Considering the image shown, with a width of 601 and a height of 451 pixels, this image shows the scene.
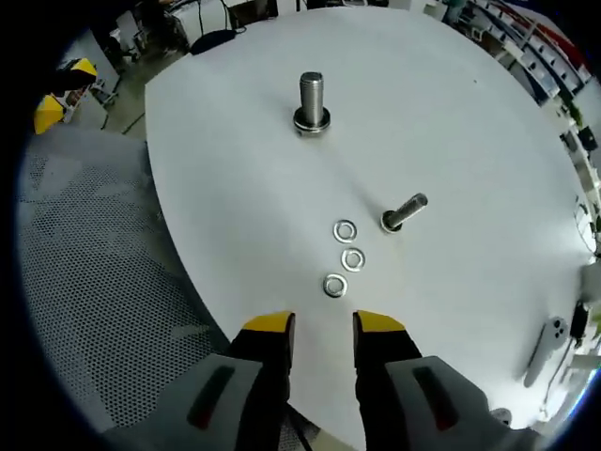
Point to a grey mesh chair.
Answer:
(84,311)

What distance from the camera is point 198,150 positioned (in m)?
0.182

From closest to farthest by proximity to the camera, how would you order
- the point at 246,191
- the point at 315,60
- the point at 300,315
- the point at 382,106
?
the point at 300,315 → the point at 246,191 → the point at 382,106 → the point at 315,60

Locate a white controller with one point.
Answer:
(547,345)

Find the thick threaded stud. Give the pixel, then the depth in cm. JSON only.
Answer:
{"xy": [310, 101], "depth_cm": 14.3}

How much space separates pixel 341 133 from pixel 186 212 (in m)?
0.172

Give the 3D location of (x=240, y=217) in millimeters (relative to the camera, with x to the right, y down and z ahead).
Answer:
(-64, -7, 163)

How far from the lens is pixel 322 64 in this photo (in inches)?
8.54

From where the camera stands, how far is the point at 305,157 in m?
0.176

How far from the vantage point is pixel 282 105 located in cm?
19.4

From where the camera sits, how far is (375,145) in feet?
0.591

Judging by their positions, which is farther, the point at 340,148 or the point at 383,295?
the point at 340,148

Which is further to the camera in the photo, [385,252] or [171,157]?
[171,157]

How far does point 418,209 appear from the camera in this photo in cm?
11.0

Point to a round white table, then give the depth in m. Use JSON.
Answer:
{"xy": [236, 170], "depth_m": 0.174}

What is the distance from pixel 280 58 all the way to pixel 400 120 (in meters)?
0.208

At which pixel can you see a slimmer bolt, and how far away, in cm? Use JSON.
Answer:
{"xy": [405, 212], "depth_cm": 12.5}

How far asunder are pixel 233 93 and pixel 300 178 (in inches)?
6.59

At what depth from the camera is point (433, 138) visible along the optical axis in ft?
0.607

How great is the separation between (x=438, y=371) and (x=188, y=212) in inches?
8.40

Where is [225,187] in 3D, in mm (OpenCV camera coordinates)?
(-83, -36, 170)

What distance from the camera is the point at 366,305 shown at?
146 millimetres
